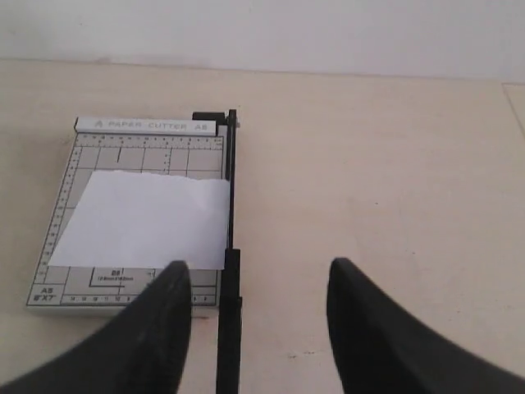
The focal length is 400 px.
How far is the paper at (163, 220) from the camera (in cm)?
41.0
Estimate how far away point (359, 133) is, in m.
0.544
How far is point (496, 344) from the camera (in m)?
0.404
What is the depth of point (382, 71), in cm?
59.5
